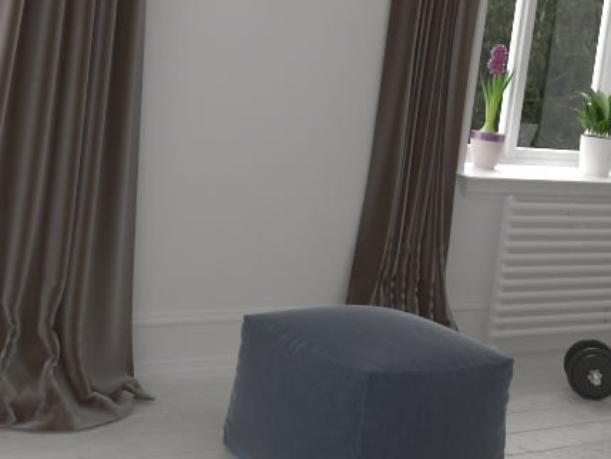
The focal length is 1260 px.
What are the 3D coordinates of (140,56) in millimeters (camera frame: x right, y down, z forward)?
(-474, -496, 3585)

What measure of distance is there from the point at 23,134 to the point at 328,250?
4.15ft

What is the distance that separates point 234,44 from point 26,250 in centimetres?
95

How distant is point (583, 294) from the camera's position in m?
4.94

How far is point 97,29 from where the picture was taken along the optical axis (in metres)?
3.39

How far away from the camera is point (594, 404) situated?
14.2 ft

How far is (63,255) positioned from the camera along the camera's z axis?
11.2 feet

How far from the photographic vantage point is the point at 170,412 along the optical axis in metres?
3.63

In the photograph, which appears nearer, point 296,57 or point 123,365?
point 123,365

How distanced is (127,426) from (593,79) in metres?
2.88

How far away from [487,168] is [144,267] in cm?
159

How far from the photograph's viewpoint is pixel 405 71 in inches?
164

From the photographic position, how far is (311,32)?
13.2ft

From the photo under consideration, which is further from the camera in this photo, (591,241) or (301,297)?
(591,241)

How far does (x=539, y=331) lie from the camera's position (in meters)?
4.82

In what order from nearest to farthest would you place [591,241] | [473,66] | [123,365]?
[123,365], [473,66], [591,241]

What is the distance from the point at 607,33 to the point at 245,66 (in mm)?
2161

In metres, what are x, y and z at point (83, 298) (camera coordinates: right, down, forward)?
(-0.61, 0.19, 3.47)

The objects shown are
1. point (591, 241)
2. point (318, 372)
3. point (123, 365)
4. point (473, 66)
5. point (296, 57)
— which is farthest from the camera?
point (591, 241)

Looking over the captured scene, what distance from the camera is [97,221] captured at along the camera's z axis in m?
3.53

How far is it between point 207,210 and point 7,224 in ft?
2.37

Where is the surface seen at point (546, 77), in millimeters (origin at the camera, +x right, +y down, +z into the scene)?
(1003, -633, 5266)

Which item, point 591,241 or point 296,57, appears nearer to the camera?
point 296,57
